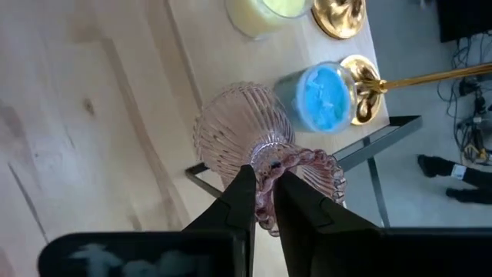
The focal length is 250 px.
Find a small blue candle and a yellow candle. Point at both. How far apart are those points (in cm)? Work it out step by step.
Small blue candle: pixel (313, 91), depth ≈ 18.0 cm
Yellow candle: pixel (258, 16), depth ≈ 16.6 cm
Difference across the image ≈ 6.2 cm
Depth difference = 18.0 - 16.6 = 1.4 cm
Distance = sqrt(difference across the image^2 + depth difference^2) = sqrt(6.2^2 + 1.4^2) = 6.4 cm
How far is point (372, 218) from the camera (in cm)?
176.5
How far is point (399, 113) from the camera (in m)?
1.896
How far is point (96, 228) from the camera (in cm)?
27.7
